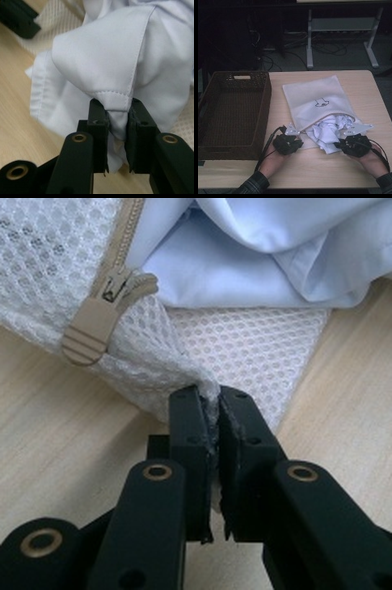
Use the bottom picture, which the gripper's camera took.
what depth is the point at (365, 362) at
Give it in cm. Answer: 14.2 cm
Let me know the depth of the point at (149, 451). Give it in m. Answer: 0.085 m
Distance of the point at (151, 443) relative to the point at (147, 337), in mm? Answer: 30 mm
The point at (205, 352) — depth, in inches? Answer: 4.9 in
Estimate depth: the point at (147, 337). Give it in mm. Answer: 97 mm
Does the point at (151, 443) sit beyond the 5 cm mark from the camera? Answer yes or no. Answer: Yes
